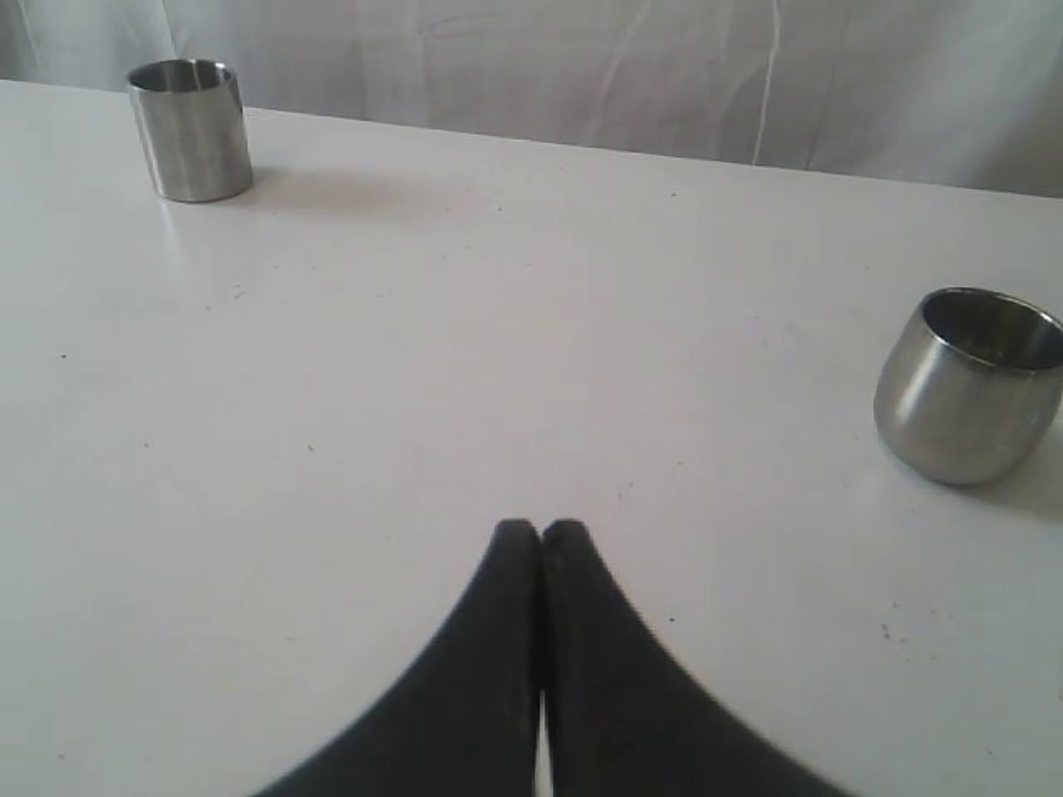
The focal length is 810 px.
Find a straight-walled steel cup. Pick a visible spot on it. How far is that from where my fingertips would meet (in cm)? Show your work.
Where the fingertips would meet: pixel (540, 579), depth ≈ 12.0 cm
Straight-walled steel cup: pixel (191, 127), depth ≈ 56.7 cm
Forward = object depth - fingertip depth = 56.7 - 12.0 = 44.7 cm
Right of the fingertips ≈ -23.4 cm
Down from the fingertips ≈ -19.3 cm
Distance = sqrt(forward^2 + right^2 + down^2) = sqrt(44.7^2 + (-23.4)^2 + (-19.3)^2) = 54.0 cm
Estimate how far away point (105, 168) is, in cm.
64.3
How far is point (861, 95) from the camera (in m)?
0.743
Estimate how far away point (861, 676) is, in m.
0.306
